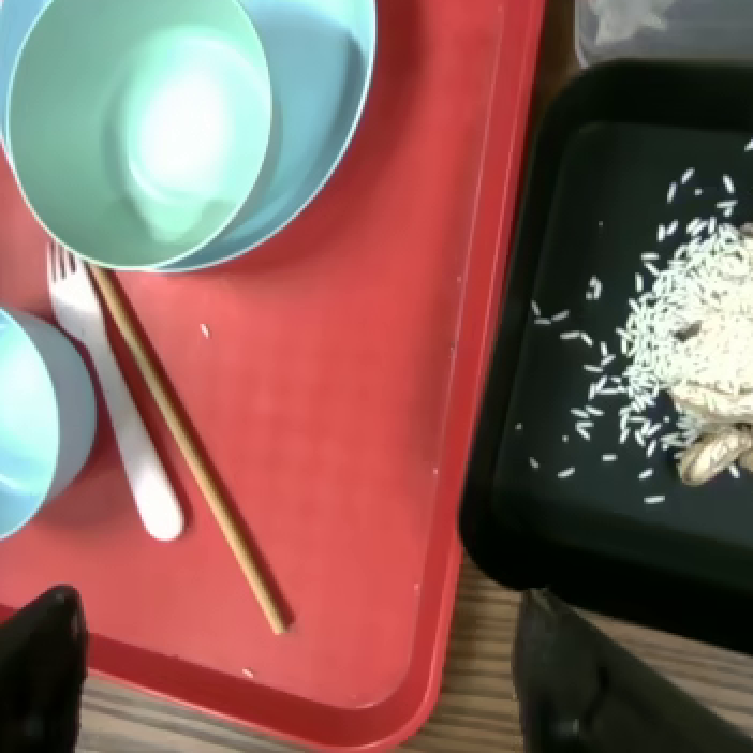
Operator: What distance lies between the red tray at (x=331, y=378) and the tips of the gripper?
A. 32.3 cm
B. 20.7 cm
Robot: B.
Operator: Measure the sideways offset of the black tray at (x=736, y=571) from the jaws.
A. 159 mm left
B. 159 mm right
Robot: B.
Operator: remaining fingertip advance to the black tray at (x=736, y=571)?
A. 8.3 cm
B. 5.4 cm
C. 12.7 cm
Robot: C.
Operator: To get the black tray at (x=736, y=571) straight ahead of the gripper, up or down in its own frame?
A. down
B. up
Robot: A.
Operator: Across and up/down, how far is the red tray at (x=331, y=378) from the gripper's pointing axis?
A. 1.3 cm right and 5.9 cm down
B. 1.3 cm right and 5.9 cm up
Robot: A.
